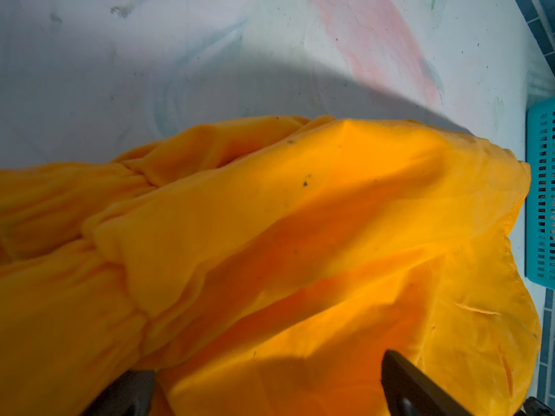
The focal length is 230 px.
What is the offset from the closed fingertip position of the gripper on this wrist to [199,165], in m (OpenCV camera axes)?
(-0.028, -0.073, 0.007)

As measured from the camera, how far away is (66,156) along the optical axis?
8.3 centimetres

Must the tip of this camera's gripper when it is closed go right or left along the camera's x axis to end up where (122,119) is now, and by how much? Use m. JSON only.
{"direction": "left", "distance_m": 0.058}

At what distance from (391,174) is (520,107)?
43.9 cm

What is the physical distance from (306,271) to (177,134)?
8.1 centimetres

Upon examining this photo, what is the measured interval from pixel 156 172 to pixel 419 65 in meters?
0.246

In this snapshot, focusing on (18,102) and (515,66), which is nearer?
(18,102)

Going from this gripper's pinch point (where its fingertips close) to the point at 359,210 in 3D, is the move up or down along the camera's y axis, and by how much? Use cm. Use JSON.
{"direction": "up", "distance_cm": 5.5}

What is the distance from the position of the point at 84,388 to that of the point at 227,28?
14.6 cm

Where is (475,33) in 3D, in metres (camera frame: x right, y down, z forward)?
(0.230, -0.188, 0.297)

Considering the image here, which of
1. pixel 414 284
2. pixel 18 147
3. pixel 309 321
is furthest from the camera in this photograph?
pixel 414 284

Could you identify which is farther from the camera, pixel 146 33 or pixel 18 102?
pixel 146 33

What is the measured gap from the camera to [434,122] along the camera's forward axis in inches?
9.61

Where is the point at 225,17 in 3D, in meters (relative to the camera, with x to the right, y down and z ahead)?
(-0.026, -0.086, 0.119)

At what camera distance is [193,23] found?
0.110 meters

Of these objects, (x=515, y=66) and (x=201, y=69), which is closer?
(x=201, y=69)

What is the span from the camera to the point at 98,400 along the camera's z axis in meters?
0.062

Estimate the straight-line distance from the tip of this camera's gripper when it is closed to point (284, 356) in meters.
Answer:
0.032

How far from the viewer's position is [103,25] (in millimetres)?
91

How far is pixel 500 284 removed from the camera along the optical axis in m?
0.253

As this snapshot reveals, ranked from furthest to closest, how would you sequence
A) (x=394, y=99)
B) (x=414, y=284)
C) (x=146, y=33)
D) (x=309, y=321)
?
(x=394, y=99)
(x=414, y=284)
(x=309, y=321)
(x=146, y=33)

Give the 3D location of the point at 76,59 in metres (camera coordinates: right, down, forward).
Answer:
(-0.074, -0.051, 0.086)

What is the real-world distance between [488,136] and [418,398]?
1.271ft

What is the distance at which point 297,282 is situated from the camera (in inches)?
4.36

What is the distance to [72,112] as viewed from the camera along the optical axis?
3.33 inches

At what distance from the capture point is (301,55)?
14.6 centimetres

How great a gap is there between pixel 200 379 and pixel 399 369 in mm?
75
